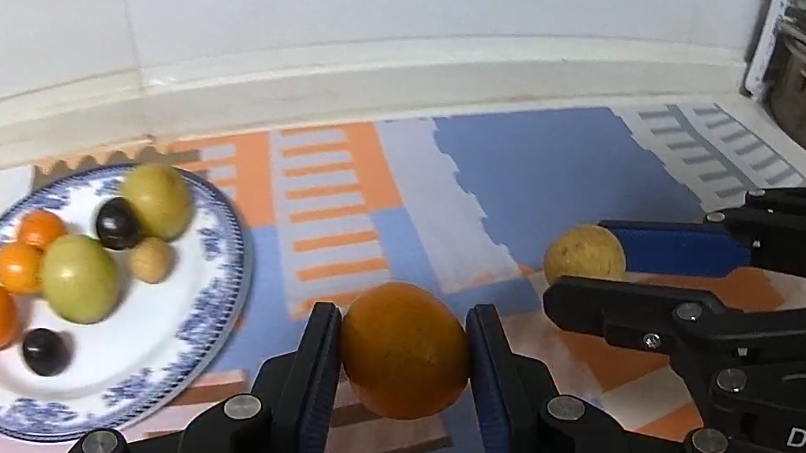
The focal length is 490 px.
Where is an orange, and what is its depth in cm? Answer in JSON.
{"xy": [402, 343], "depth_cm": 10.7}
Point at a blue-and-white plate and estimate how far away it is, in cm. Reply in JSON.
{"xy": [169, 329], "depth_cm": 22.6}
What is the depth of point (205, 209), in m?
0.292
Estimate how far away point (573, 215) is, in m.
0.325
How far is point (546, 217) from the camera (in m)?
0.322
